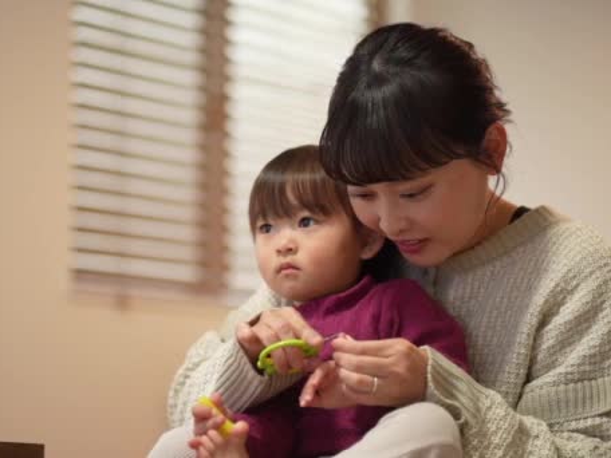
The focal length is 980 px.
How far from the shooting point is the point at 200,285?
2506 millimetres

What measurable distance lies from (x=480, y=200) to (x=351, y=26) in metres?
1.69

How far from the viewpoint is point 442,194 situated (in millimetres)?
1294

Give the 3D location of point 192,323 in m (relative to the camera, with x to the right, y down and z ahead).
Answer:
(-0.28, 0.23, 2.43)

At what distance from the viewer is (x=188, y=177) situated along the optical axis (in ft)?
8.28

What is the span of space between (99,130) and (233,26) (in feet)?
1.80

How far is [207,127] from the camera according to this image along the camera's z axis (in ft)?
8.45

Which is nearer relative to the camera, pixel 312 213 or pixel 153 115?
pixel 312 213

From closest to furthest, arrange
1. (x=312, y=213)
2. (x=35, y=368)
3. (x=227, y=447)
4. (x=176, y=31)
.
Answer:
(x=227, y=447), (x=312, y=213), (x=35, y=368), (x=176, y=31)

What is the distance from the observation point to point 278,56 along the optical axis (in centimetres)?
276

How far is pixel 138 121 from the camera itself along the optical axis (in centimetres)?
244

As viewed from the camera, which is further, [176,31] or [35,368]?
[176,31]

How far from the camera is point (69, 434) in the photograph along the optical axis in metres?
2.15

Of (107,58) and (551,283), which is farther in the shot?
(107,58)

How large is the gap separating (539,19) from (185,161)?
1012 millimetres

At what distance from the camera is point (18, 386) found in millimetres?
2082

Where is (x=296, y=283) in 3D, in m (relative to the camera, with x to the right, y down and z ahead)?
(-0.01, 0.08, 1.47)

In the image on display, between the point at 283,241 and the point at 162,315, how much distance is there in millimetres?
967

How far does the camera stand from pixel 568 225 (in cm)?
143

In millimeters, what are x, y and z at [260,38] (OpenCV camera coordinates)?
(-125, -530, 2727)

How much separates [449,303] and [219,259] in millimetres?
1182

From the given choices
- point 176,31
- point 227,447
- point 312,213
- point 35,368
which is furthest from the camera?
point 176,31

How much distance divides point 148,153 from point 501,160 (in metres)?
1.27
